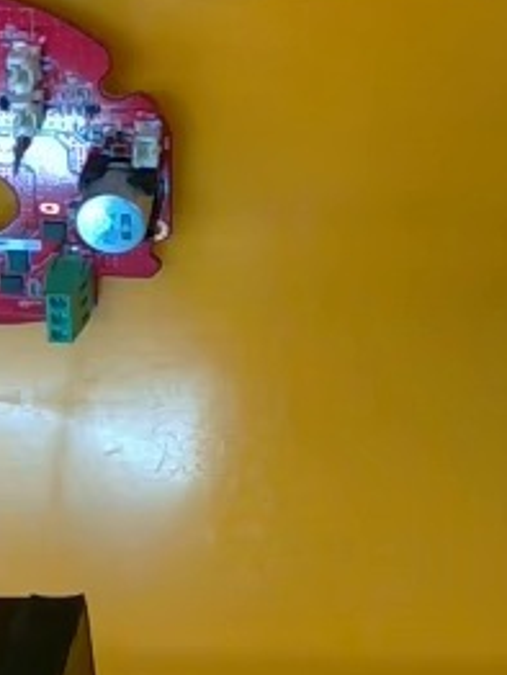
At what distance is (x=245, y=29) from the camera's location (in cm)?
22.5

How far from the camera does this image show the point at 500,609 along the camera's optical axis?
12.57 inches

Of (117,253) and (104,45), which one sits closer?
(104,45)

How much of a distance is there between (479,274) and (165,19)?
102mm

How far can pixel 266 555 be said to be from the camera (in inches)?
12.19

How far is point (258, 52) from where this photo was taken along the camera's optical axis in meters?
0.23

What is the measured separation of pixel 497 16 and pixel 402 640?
0.639 ft

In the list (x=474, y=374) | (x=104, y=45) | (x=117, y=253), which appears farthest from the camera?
(x=474, y=374)

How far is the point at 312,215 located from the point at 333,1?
54 millimetres

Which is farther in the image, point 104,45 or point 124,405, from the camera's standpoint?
point 124,405

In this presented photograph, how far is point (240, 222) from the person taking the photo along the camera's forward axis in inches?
9.91

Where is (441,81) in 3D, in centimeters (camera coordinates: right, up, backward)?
(4.4, 6.0, -23.0)

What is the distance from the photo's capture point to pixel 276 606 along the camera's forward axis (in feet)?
1.05

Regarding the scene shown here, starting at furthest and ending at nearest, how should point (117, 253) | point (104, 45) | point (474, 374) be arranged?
point (474, 374) → point (117, 253) → point (104, 45)

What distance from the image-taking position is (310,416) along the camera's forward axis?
283 mm

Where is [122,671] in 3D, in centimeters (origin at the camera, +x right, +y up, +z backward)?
(-3.9, -10.0, -33.6)

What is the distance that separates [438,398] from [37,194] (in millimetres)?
119

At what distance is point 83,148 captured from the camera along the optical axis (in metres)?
0.23

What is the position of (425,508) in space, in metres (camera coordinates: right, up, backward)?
(0.049, -0.048, -0.299)

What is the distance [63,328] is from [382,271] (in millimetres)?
80

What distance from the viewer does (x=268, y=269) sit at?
0.26 metres

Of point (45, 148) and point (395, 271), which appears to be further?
point (395, 271)
